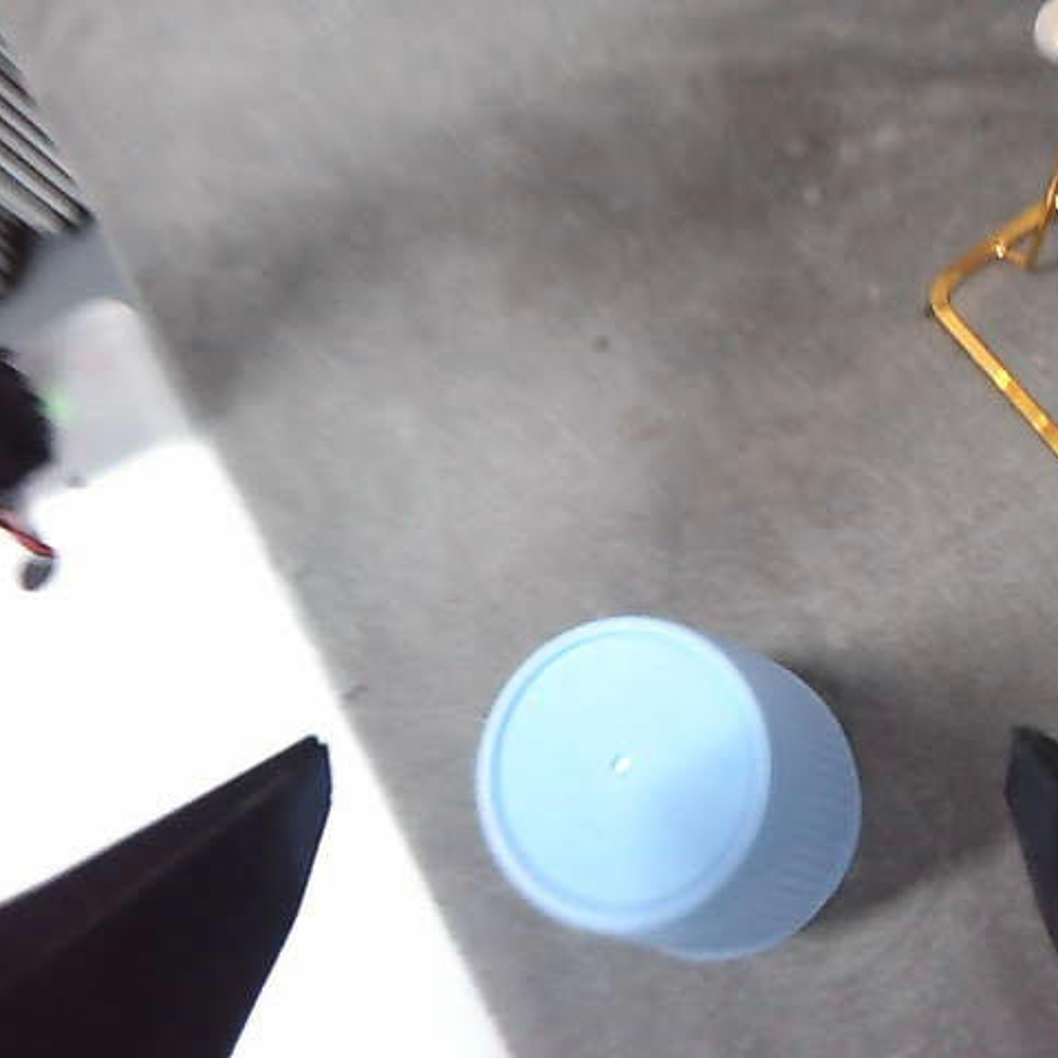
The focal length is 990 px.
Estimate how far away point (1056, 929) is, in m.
0.110
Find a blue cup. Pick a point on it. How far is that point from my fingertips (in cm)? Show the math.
Where the fingertips would meet: pixel (675, 764), depth: about 12.3 cm
Blue cup: pixel (673, 787), depth: about 18.3 cm
Forward = object depth - fingertip depth = 18.3 - 12.3 = 6.0 cm
Right of the fingertips: about 0.0 cm
Down from the fingertips: about 1.9 cm
Distance = sqrt(forward^2 + right^2 + down^2) = sqrt(6.0^2 + 0.0^2 + 1.9^2) = 6.3 cm
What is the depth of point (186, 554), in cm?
39.2
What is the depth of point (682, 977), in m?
0.308
